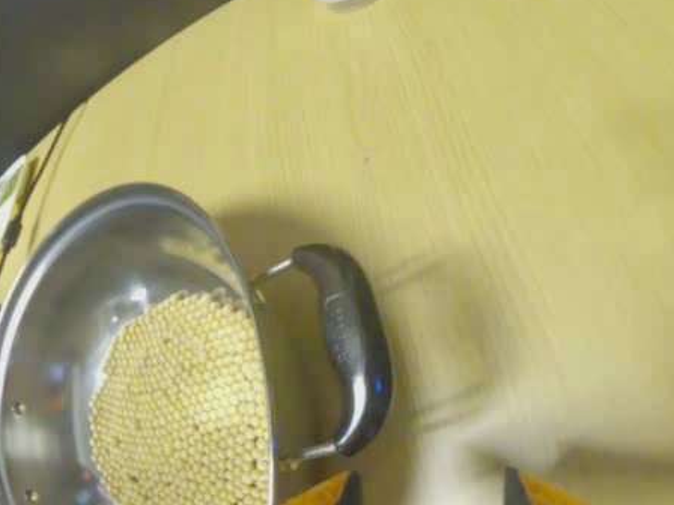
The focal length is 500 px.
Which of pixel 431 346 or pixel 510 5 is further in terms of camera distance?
pixel 510 5

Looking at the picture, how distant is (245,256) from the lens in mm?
288

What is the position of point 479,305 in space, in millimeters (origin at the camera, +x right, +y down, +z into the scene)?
(62, 26, 204)

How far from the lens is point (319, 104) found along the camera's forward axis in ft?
1.029

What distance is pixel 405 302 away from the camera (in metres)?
0.223

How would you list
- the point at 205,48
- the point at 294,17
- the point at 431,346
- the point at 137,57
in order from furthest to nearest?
the point at 137,57 → the point at 205,48 → the point at 294,17 → the point at 431,346

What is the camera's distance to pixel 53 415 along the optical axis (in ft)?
0.983

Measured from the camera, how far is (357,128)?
0.937 feet

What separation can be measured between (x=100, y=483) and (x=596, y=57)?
0.455 m

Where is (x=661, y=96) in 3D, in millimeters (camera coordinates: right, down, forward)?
(159, -96, 194)

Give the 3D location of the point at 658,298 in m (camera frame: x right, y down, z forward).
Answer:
(0.129, 0.019, 0.164)

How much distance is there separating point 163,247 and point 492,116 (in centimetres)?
20.7

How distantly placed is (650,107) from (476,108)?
95 millimetres

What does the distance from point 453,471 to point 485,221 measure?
5.11 inches

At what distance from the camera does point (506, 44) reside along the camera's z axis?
25.7 centimetres

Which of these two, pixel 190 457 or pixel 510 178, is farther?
pixel 190 457

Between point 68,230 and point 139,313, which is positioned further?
point 139,313

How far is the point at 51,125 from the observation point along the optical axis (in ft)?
1.905

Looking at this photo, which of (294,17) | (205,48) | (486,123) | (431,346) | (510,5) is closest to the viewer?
(431,346)

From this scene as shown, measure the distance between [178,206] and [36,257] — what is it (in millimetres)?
141

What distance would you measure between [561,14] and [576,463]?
0.945 feet

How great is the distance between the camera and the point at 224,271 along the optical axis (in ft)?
0.876

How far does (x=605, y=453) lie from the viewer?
0.152 m
